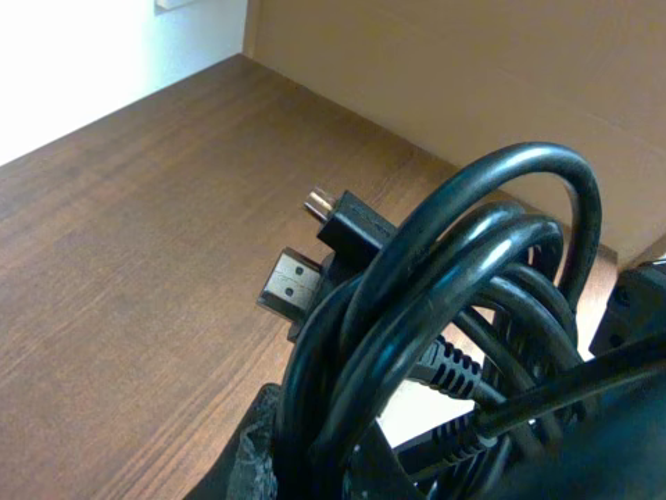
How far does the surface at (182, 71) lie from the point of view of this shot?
782 mm
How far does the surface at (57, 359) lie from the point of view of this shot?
426 mm
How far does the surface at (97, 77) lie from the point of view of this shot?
625 mm
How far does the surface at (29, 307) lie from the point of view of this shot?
451 mm
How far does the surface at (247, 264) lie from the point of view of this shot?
562 mm
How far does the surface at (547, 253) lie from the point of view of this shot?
99 mm
